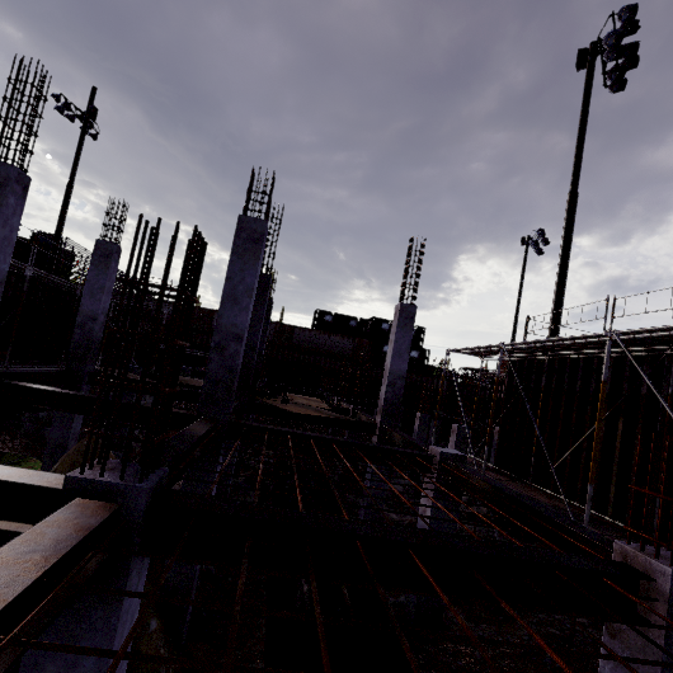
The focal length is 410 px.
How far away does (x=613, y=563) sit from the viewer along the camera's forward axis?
3.89 meters

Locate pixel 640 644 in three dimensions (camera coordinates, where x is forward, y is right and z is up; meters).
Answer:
(3.68, 2.69, -2.74)

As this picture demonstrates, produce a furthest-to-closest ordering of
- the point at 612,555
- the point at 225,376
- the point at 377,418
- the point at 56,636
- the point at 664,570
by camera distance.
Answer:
the point at 377,418, the point at 225,376, the point at 612,555, the point at 664,570, the point at 56,636

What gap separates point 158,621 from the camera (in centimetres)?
707

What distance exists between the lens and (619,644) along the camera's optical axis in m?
3.87

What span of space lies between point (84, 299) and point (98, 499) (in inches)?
452

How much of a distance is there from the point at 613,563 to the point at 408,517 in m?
13.1

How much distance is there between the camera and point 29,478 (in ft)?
10.2

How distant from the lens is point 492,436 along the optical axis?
29.9 metres

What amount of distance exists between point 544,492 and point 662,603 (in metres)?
9.10

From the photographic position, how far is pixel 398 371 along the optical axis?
44.7ft

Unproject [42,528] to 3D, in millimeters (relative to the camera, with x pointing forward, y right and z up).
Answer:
(2376, -1782, -1165)

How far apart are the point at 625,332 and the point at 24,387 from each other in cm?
1171

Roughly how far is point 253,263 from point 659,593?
744cm

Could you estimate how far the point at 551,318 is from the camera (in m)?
14.1

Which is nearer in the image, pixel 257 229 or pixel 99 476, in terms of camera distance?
pixel 99 476

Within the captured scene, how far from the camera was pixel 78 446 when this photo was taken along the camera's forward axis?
921cm

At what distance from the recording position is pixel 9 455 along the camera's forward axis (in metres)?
13.6

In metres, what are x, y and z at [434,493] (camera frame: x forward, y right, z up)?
(8.40, 2.01, -3.23)

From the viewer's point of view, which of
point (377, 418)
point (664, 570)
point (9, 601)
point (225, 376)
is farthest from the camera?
point (377, 418)

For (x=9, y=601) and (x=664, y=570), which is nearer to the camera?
(x=9, y=601)

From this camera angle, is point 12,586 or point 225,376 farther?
point 225,376

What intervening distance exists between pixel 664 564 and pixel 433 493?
16.3 feet
